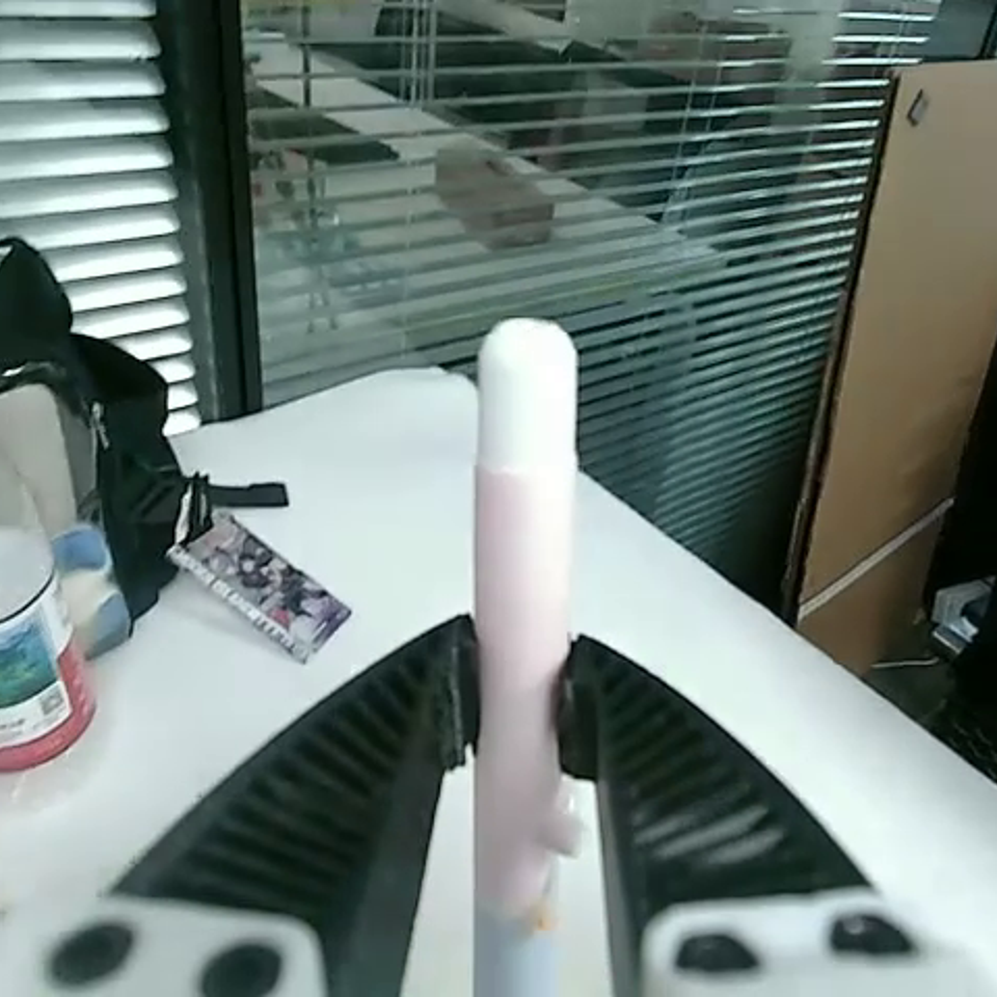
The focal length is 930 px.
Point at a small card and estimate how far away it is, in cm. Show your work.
Position in the image: (231, 559)
Endpoints: (199, 536), (326, 636)
Size in the image = sqrt((326 - 199)^2 + (636 - 536)^2) = 162 px
True size ≈ 9.1 cm
Depth = focal length * true size / size in the image = 930 * 9.1 / 162 = 52.2 cm
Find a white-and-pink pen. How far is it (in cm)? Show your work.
Position in the image: (526, 468)
Endpoints: (480, 658), (566, 658)
Size in the image = 566 - 480 = 86 px
True size ≈ 1.2 cm
Depth = focal length * true size / size in the image = 930 * 1.2 / 86 = 13.0 cm
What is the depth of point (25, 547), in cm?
37.4
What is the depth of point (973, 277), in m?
1.14
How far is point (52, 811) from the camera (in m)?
0.43
